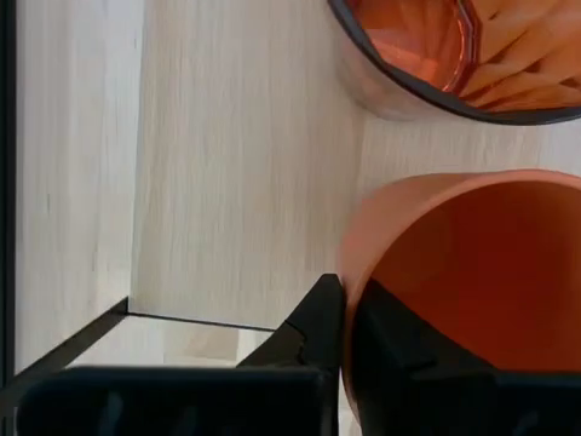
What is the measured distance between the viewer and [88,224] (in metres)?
0.25

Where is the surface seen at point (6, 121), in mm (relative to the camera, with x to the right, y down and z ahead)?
(-170, -58, 241)

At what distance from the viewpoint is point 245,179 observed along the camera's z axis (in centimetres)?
20.3

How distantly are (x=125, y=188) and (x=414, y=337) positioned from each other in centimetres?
21.9

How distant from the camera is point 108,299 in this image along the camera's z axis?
254 mm

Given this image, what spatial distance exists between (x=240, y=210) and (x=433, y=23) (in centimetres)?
13.5

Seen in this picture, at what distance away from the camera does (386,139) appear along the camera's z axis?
198 mm

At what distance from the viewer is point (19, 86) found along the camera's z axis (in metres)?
0.24

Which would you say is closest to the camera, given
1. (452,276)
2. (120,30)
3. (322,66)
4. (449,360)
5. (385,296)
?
(449,360)

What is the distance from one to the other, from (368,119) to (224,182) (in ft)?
0.26

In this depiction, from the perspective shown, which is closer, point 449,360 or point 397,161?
point 449,360

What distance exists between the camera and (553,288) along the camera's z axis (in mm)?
125

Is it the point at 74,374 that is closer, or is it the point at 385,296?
the point at 74,374

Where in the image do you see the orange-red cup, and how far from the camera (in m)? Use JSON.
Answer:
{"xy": [510, 279], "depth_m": 0.139}

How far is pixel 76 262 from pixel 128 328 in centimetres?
5.4

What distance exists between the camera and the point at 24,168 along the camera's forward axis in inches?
9.79

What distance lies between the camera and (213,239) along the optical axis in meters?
0.21

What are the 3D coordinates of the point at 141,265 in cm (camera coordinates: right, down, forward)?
(-7.9, 2.5, 21.0)
